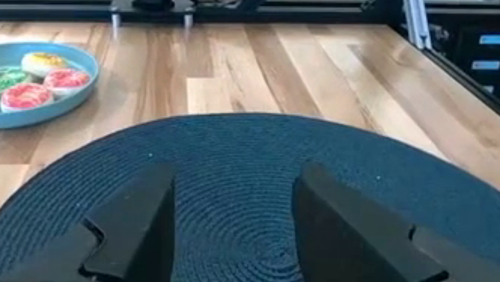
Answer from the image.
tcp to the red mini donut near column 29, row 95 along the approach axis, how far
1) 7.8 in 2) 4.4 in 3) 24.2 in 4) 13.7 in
4)
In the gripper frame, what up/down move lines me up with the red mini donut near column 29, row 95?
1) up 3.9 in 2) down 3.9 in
2)
